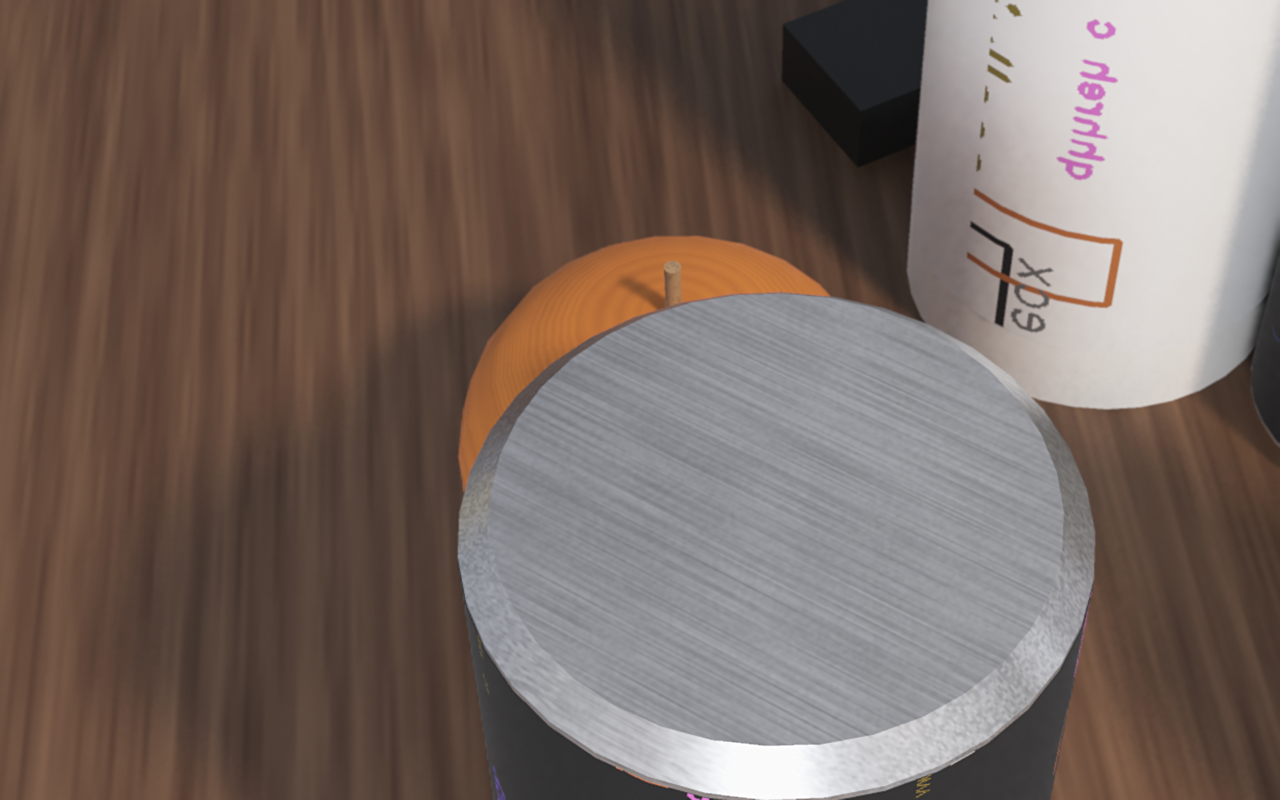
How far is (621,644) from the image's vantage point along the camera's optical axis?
25.3cm

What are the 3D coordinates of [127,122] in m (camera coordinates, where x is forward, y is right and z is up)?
(0.475, -0.106, 0.057)

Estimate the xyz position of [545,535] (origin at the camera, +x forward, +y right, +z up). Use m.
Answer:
(0.264, -0.011, -0.015)

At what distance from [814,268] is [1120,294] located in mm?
69

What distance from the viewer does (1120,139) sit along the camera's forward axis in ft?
1.206

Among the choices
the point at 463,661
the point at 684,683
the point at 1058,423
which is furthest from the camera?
the point at 1058,423

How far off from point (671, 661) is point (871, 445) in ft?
0.126

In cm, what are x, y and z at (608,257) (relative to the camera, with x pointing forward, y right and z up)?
(36.2, -0.5, 2.2)

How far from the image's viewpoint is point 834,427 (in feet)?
0.895

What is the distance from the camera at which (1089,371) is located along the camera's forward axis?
0.410 metres

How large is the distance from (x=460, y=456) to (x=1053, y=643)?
13.4cm

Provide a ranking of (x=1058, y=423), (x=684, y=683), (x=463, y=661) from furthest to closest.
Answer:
(x=1058, y=423)
(x=463, y=661)
(x=684, y=683)

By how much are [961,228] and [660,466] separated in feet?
0.487

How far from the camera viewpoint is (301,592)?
1.298 feet

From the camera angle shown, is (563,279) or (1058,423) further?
(1058,423)

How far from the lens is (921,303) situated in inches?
16.96

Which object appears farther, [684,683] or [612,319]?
[612,319]

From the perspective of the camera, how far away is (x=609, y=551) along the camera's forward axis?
0.262m

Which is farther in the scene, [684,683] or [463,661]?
[463,661]

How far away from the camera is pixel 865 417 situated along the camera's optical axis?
10.77 inches

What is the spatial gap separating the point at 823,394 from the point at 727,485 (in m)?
0.018

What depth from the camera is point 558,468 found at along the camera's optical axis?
10.63 inches

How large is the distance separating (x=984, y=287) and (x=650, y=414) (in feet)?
0.480
